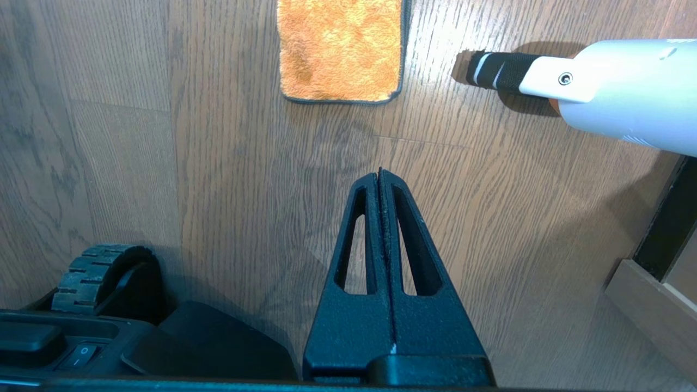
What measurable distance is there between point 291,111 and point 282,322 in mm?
325

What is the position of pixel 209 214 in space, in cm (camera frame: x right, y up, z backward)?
(-19.0, -3.1, -48.2)

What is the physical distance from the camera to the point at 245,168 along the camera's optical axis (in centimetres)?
45.5

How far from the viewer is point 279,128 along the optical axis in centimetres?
43.3

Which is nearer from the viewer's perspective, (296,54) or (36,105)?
(296,54)

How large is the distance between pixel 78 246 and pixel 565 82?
0.64 metres

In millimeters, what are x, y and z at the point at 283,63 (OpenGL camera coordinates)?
(-72, 146, -400)

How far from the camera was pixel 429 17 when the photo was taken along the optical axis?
0.38m

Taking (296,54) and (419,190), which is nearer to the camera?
(296,54)

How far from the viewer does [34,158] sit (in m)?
0.47

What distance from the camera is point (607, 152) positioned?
42.9cm

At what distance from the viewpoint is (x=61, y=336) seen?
0.33 metres

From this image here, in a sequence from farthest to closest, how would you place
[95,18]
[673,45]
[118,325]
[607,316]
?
[607,316]
[95,18]
[118,325]
[673,45]

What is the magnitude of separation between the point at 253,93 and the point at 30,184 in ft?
1.15

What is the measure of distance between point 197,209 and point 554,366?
0.60m

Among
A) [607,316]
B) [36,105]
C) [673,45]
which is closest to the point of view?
[673,45]

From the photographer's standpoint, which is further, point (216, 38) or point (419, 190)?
point (419, 190)

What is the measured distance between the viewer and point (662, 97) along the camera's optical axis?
0.23m

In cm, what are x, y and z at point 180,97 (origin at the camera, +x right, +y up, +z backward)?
(-20.3, 11.5, -42.6)

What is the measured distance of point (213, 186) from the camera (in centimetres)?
46.6

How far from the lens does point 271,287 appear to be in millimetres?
521

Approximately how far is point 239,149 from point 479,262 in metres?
0.36

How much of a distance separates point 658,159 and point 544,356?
0.34 metres
